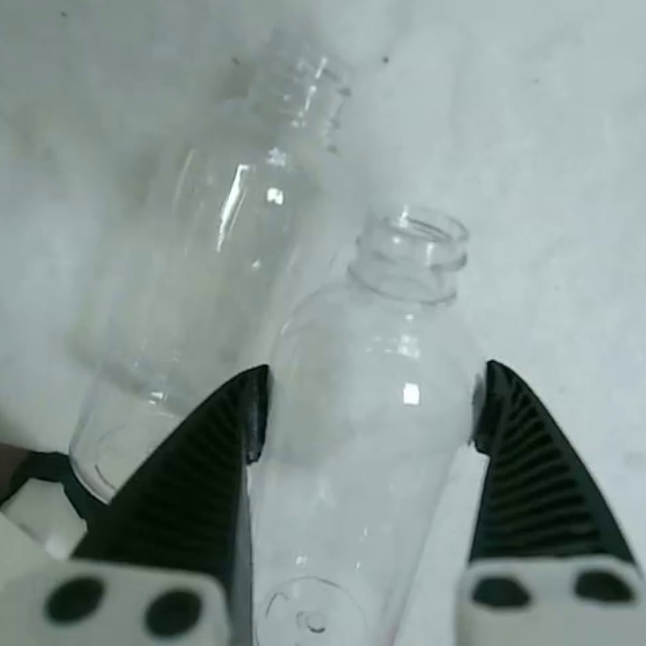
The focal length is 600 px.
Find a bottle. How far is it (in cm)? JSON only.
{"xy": [222, 228], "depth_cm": 16.5}
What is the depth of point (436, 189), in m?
0.17
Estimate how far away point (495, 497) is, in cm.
10.0
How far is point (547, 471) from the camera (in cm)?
10.3
